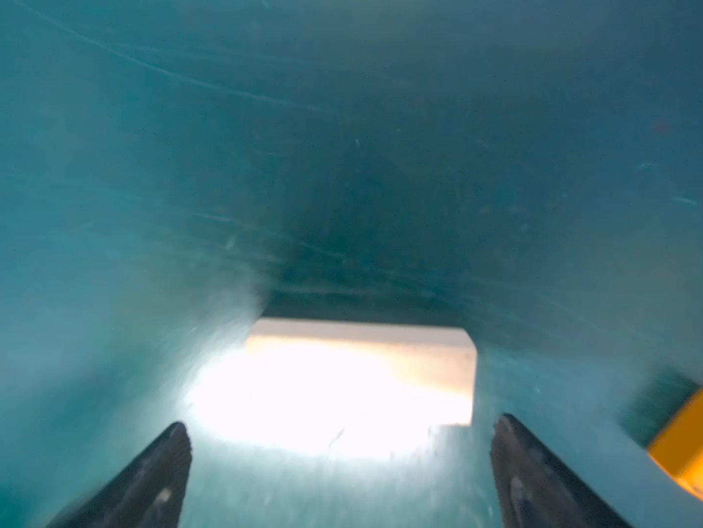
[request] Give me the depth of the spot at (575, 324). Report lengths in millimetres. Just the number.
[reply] 118
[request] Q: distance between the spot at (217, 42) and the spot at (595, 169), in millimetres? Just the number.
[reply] 126
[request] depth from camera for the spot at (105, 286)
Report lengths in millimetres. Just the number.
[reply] 121
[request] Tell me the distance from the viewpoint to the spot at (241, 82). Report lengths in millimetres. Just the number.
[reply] 104
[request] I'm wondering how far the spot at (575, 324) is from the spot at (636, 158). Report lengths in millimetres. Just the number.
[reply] 52
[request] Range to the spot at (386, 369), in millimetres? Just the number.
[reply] 106
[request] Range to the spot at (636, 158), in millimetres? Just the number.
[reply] 105
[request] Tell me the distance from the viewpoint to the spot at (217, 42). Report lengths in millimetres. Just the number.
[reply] 102
